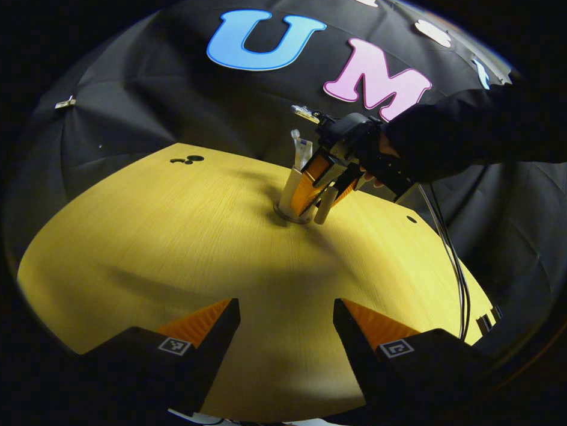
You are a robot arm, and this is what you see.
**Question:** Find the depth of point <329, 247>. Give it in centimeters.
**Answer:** approx. 33.9cm

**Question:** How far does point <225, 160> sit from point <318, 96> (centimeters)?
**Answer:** approx. 36.7cm

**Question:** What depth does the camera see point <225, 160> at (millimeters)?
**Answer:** approx. 566mm

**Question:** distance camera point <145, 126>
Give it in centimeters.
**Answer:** approx. 46.8cm

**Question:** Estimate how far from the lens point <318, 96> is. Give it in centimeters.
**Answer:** approx. 47.8cm

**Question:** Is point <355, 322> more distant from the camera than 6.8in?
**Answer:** no

